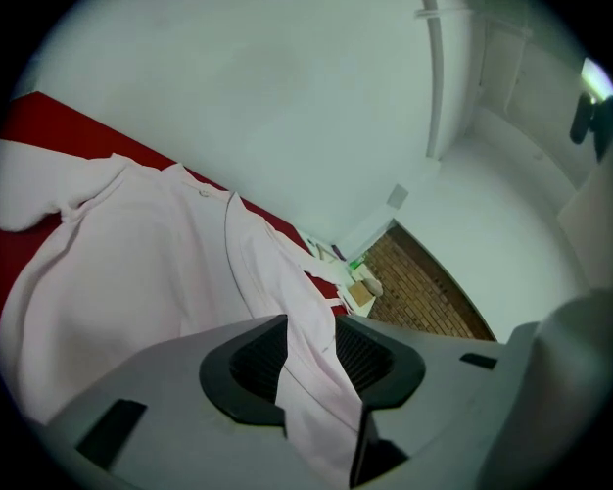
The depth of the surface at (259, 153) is 469 millimetres.
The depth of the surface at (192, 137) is 315 millimetres.
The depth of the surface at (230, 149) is 407 millimetres.
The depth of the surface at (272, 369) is 79 millimetres.
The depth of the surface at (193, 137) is 317 millimetres.
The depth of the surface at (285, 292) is 325 millimetres.
